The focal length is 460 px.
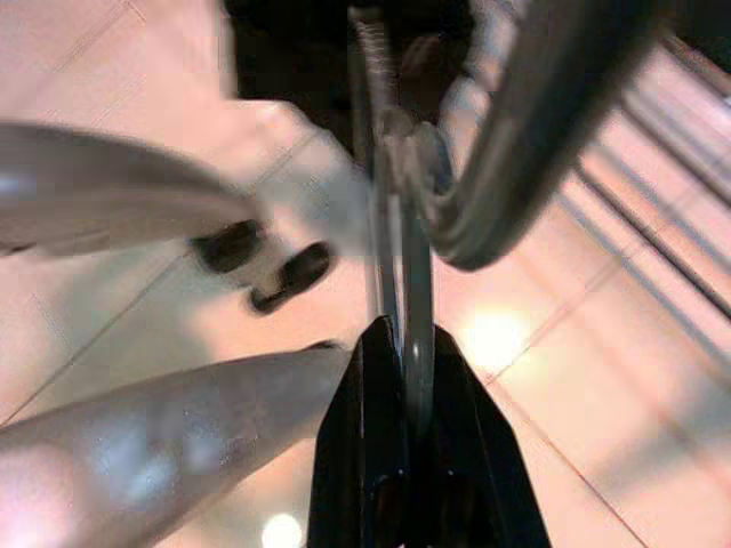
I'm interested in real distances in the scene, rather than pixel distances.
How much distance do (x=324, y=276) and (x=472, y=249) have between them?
702 millimetres

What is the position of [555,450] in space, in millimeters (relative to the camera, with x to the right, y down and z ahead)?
(284, 270, 688)

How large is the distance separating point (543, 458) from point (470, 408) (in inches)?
28.12

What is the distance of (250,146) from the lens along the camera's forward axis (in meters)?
0.843

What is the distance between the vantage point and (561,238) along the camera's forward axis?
0.723m

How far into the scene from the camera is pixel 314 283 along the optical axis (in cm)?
76.2

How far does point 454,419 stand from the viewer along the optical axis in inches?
2.79

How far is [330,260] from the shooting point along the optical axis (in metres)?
0.753

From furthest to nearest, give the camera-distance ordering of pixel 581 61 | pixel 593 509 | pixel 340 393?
pixel 593 509
pixel 340 393
pixel 581 61

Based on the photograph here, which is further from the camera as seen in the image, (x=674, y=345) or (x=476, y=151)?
(x=674, y=345)

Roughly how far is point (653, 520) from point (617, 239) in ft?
1.326

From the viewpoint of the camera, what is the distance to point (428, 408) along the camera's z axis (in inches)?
2.85

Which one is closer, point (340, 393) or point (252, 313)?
point (340, 393)

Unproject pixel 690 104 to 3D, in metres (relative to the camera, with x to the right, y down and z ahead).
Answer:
(0.498, -0.250, 0.709)

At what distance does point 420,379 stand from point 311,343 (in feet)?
2.250

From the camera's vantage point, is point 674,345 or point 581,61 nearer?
point 581,61

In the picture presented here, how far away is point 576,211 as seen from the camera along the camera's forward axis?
0.723 meters

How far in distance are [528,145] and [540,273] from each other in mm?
713

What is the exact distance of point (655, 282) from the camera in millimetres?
687

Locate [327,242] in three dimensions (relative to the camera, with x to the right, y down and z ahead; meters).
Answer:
(-0.061, -0.043, 0.775)

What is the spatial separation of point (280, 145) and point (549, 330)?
1.801 feet

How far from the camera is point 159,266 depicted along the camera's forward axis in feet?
2.644

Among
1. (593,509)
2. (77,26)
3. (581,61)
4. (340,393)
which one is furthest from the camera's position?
(77,26)
